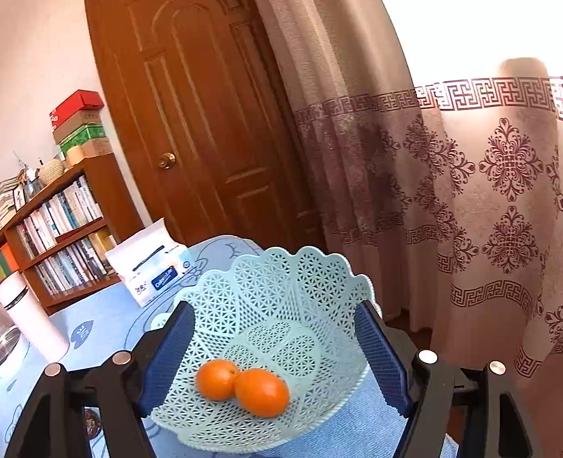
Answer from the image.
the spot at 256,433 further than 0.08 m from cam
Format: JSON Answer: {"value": true}
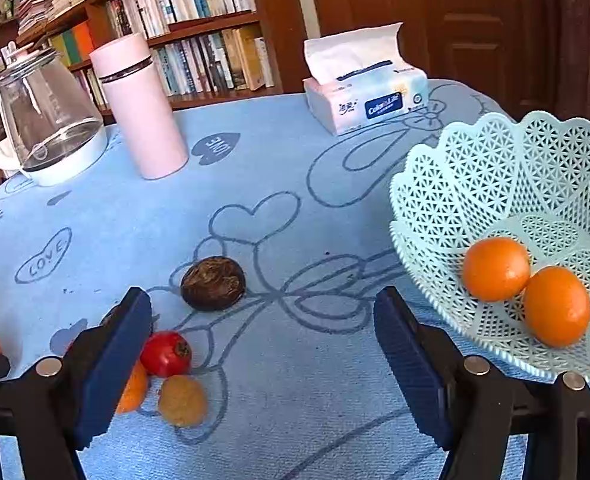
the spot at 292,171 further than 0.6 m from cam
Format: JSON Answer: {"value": false}
